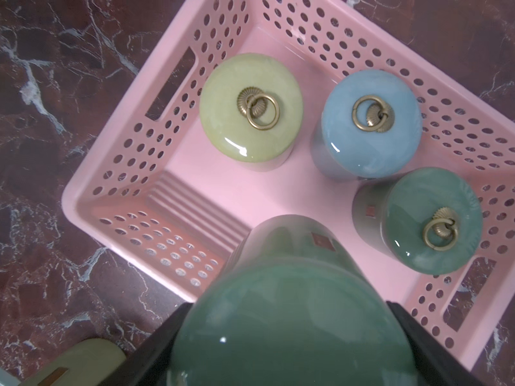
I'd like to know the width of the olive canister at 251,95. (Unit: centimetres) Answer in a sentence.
Side to side, the width of the olive canister at 251,95 is about 7.8 centimeters.

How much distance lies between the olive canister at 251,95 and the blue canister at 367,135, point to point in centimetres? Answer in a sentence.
Between the olive canister at 251,95 and the blue canister at 367,135, the distance is 8.9 centimeters.

